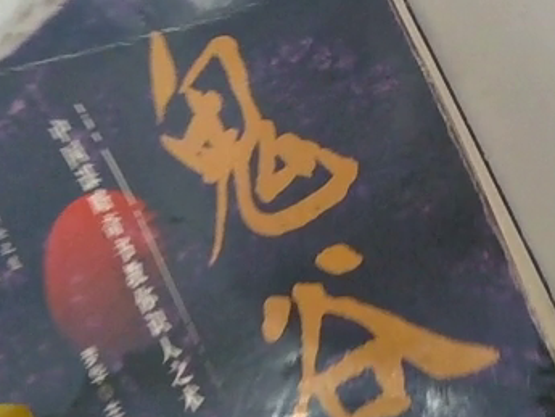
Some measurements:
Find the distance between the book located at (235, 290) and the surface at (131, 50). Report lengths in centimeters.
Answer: My estimate is 5.1 cm.
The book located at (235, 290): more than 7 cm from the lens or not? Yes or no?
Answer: yes
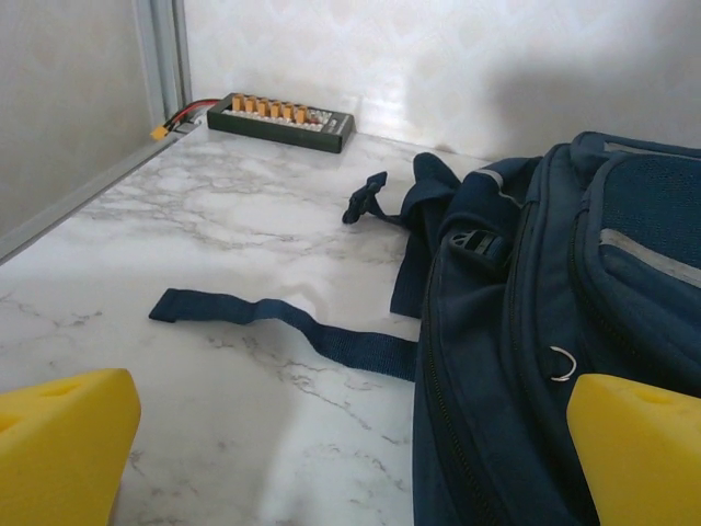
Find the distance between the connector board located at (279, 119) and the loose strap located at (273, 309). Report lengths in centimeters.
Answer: My estimate is 26.5 cm.
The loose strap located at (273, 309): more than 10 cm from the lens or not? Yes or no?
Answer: yes
